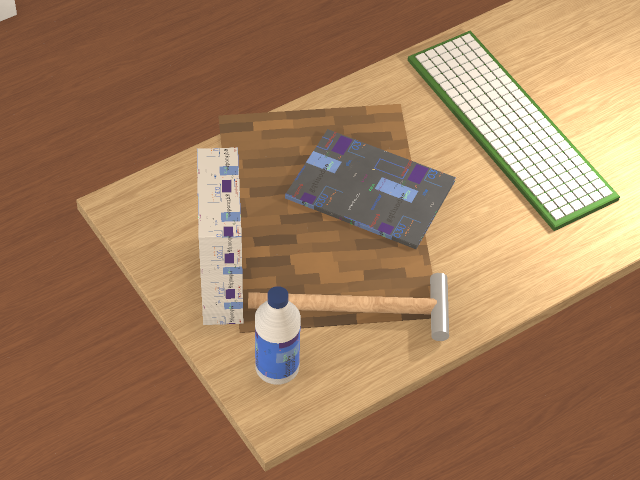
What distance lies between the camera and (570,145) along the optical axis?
279.5 centimetres

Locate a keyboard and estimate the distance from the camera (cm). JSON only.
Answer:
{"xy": [513, 130], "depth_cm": 280.8}

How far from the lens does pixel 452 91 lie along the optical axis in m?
2.86

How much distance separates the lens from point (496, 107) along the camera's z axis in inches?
111.79

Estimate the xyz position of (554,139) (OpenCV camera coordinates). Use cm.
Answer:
(38.8, -16.6, 279.8)

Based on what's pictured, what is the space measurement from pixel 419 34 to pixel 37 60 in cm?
89.2

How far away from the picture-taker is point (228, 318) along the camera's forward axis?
255.8cm

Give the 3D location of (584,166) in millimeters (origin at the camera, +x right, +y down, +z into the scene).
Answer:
(432, -120, 2763)

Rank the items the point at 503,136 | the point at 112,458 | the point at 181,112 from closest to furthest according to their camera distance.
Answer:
the point at 503,136
the point at 112,458
the point at 181,112

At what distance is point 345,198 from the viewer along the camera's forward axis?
106.95 inches

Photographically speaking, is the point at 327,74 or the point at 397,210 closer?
the point at 397,210

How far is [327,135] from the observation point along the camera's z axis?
2799 mm

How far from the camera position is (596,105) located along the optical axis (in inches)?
113.04

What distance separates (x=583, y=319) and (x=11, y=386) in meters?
1.17

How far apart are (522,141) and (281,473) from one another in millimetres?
858

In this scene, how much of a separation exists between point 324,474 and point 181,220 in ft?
2.50

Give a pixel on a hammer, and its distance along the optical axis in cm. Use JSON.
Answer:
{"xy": [378, 304], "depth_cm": 257.1}

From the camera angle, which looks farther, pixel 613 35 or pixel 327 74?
pixel 327 74

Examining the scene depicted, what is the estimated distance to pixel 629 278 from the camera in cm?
354.8
